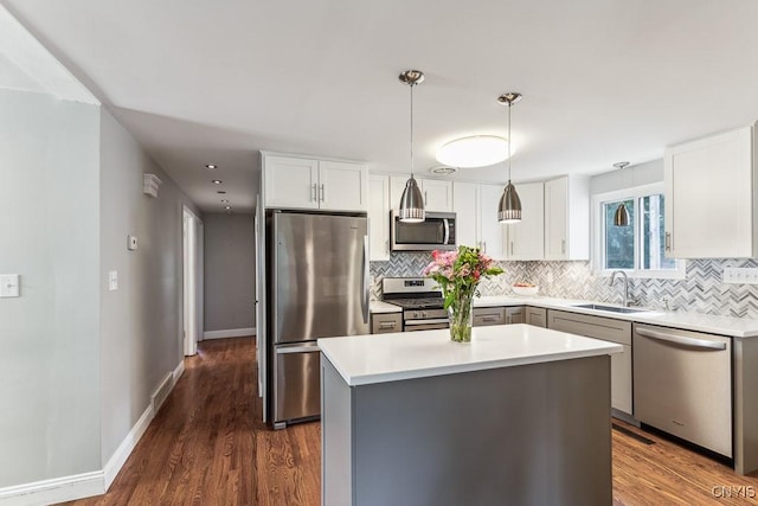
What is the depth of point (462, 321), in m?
1.883
